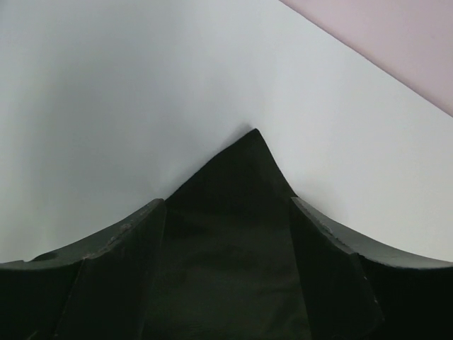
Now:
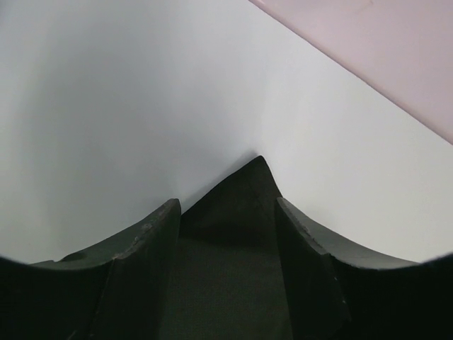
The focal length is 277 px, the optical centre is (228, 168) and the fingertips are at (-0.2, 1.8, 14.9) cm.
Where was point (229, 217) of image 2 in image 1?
[225, 190]
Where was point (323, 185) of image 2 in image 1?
[321, 160]
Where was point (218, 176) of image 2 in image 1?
[209, 152]
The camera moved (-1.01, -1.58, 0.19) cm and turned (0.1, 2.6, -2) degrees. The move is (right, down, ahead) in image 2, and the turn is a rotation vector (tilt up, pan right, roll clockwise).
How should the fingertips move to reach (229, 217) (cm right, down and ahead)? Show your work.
Same point in image 1: (225, 190)
Lens distortion: small
Without the rotation = (225, 190) rotated by (-0.1, -2.6, 2) degrees = (212, 190)
Parallax in y = 190 - 217 = -27 px
Pixels from centre = 190 - 168 = 22 px
Depth = (focal length * move down - pixels from centre * move ahead) / parallax = (277 * (-1.58) - 22 * 0.19) / (-27) = (-437.66 - 4.18) / (-27) = -441.84 / (-27) = 16.4 cm
Right of the camera = (x - centre x) * depth / focal length = (229 - 228) * 16.4 / 277 = 0.1 cm
Down from the camera = (y - centre y) * depth / focal length = (217 - 168) * 16.4 / 277 = 2.9 cm
From the fingertips = (right, down, depth) - fingertips = (0.1, 2.9, 16.4) - (-0.2, 1.8, 14.9) = (0.3, 1.1, 1.5) cm
Between the fingers? no
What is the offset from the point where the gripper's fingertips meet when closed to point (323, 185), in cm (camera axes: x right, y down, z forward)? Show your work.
Same point in image 1: (321, 160)
Lens distortion: small
Without the rotation = (321, 160) rotated by (-0.1, -2.6, 2) degrees = (307, 164)
Parallax in y = 164 - 185 = -21 px
Pixels from centre = 164 - 168 = -4 px
Depth = (focal length * move down - pixels from centre * move ahead) / parallax = (277 * (-1.58) - (-4) * 0.19) / (-21) = (-437.66 - (-0.76)) / (-21) = -436.9 / (-21) = 20.8 cm
Right of the camera = (x - centre x) * depth / focal length = (323 - 228) * 20.8 / 277 = 7.1 cm
Down from the camera = (y - centre y) * depth / focal length = (185 - 168) * 20.8 / 277 = 1.3 cm
From the fingertips = (right, down, depth) - fingertips = (7.1, 1.3, 20.8) - (-0.2, 1.8, 14.9) = (7.3, -0.5, 5.9) cm
Between the fingers? no
